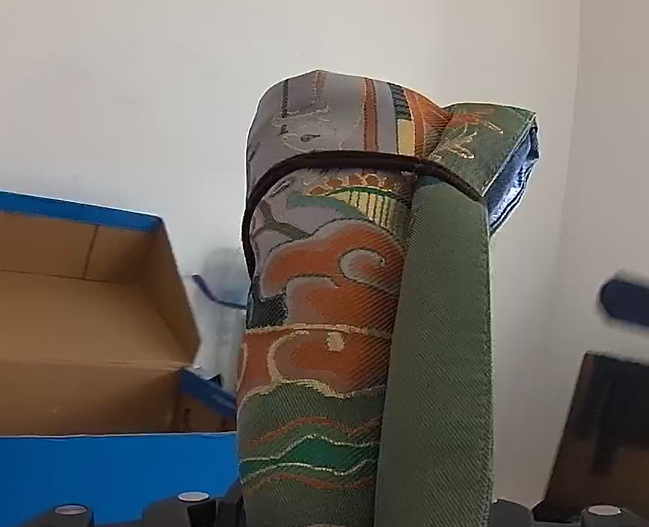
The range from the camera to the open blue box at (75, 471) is 0.292 m.
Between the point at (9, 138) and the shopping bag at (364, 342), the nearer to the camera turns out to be the shopping bag at (364, 342).
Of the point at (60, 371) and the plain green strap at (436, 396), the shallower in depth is the plain green strap at (436, 396).
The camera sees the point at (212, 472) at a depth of 0.357 m.
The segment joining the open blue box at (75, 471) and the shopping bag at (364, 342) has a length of 0.274 m.
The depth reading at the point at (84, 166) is 0.680 m.
